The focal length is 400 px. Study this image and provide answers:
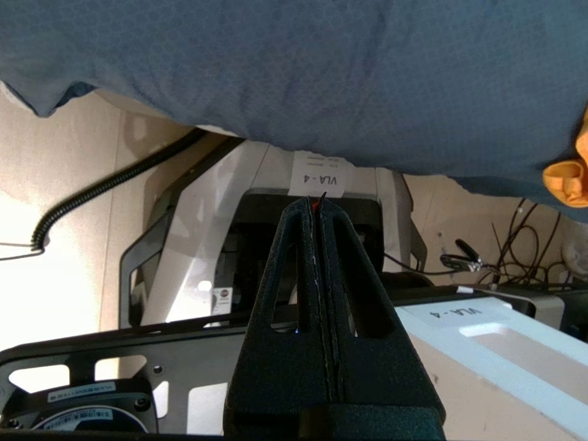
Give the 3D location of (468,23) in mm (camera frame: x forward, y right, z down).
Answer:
(291, 125, -142)

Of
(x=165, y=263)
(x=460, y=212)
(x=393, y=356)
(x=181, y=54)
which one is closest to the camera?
(x=393, y=356)

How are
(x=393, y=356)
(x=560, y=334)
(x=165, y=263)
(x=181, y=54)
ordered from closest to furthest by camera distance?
(x=393, y=356) → (x=181, y=54) → (x=560, y=334) → (x=165, y=263)

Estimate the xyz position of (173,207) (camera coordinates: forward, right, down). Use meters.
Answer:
(0.624, -0.192, -0.020)

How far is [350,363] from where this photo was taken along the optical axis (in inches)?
3.15

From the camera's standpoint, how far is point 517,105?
361 mm

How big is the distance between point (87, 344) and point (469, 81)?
1.175ft

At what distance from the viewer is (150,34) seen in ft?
0.85

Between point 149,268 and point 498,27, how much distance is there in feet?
1.85

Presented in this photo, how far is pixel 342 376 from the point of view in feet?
0.25

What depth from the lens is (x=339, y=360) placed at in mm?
80

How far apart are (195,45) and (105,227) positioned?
0.66 m

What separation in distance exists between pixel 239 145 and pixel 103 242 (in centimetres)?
40.2

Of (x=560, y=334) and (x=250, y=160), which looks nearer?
(x=560, y=334)

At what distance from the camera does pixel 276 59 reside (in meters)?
0.28

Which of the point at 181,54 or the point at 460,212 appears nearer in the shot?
the point at 181,54

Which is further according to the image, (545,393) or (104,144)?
(104,144)

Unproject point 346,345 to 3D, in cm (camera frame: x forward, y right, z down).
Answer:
(8.4, 1.1, 2.6)

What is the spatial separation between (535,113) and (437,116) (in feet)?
0.32

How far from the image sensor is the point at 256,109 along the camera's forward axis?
0.35 metres

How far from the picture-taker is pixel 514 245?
54.06 inches

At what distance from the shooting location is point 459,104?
0.34 m

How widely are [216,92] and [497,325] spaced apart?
34.5cm
